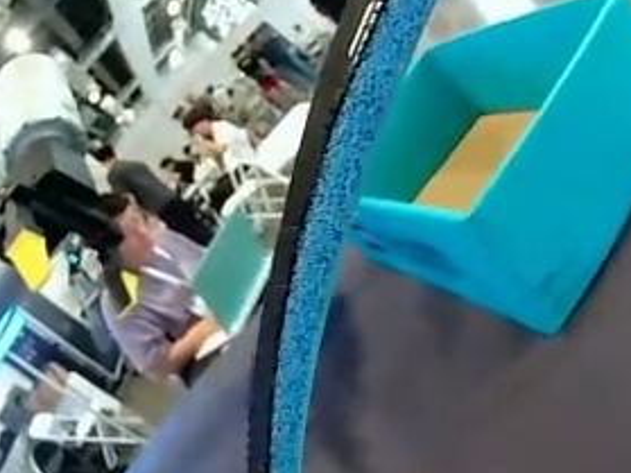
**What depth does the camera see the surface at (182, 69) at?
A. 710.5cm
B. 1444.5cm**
A.

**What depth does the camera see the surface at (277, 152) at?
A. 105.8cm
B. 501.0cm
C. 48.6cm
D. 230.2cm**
D.

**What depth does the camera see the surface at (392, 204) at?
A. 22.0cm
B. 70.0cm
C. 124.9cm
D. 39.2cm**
D.

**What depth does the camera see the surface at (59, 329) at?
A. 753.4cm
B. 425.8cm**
B.

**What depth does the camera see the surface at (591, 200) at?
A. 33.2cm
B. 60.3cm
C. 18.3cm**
A.

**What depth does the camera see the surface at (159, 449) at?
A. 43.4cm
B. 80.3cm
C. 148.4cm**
B.

